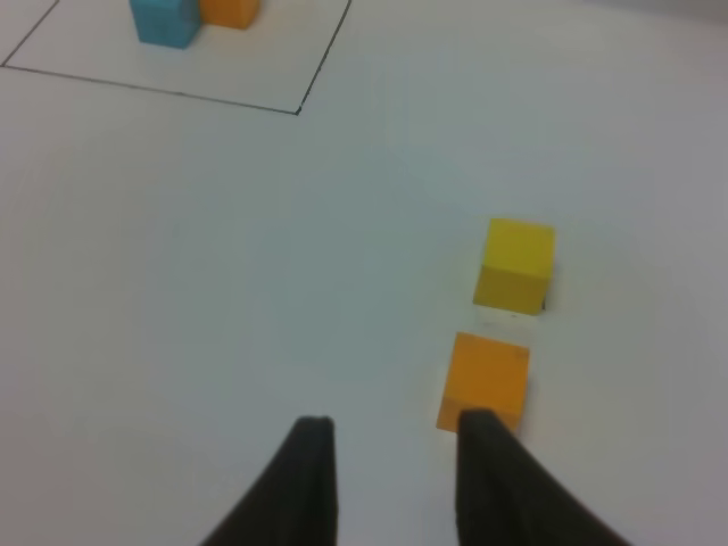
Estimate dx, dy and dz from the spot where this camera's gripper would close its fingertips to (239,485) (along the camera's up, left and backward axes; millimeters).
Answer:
(-77, 68, -238)

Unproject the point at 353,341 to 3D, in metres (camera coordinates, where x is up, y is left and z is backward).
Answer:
(-0.039, 0.005, -0.416)

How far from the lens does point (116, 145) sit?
1.741ft

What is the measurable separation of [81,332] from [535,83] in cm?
40.9

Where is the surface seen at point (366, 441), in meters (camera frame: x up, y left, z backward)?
(-0.090, -0.003, -0.375)

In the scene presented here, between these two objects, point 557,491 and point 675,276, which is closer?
point 557,491

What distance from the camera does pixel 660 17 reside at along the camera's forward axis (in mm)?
652

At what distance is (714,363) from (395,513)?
0.212 meters

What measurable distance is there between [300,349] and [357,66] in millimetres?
297

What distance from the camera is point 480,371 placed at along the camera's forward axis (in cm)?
36.2

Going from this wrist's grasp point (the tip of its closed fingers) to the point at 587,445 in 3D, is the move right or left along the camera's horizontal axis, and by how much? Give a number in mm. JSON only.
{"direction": "right", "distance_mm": 118}

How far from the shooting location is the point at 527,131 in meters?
0.545

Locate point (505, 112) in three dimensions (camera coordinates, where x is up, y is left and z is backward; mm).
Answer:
(135, -117, -560)

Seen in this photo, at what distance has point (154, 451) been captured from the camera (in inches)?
14.56

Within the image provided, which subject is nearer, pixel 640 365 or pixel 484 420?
pixel 484 420

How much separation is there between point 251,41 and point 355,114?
0.453 ft

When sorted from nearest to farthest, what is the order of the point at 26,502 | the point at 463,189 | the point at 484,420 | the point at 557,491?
the point at 557,491 < the point at 484,420 < the point at 26,502 < the point at 463,189

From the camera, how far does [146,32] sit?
0.604 meters

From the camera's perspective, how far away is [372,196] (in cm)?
49.8

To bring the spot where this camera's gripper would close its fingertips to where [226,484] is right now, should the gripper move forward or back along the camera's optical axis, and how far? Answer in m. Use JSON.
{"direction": "forward", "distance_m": 0.239}

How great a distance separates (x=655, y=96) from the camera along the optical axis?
0.574m

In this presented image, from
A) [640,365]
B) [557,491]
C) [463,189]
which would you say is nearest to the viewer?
[557,491]

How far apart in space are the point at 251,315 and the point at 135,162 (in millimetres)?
175

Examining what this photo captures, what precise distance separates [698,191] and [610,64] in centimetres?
16.3

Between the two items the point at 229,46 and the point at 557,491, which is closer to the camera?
the point at 557,491

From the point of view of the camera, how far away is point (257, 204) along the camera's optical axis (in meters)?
0.491

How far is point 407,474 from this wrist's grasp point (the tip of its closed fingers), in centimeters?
25.4
